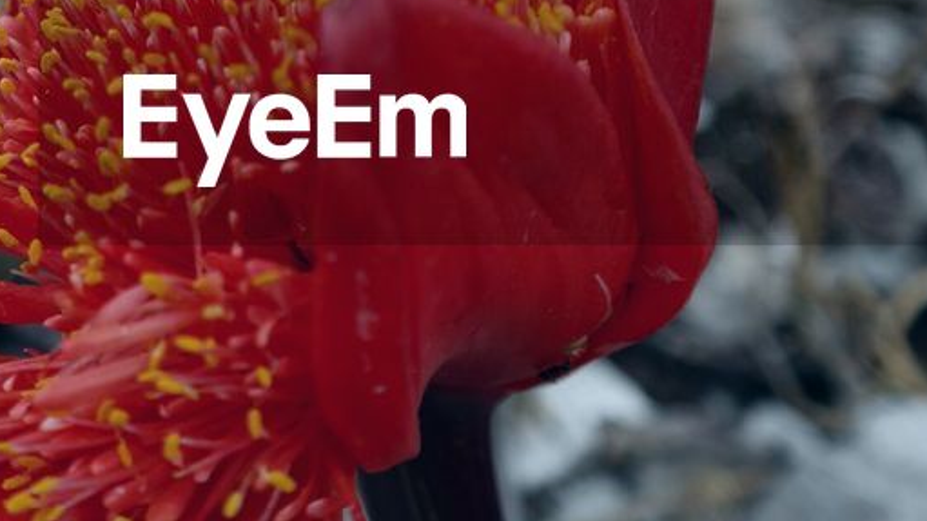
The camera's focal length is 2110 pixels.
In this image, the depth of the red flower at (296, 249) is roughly 0.161 meters.
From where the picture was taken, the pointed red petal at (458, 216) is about 0.147 meters away.
